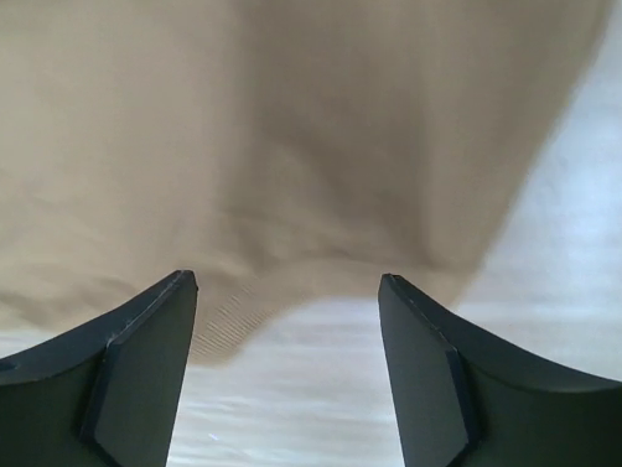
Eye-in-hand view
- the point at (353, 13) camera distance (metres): 0.174
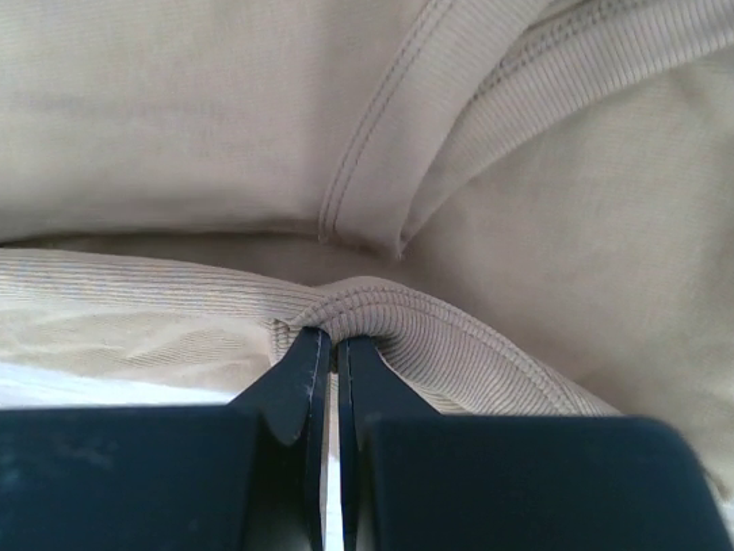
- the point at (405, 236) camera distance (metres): 0.174
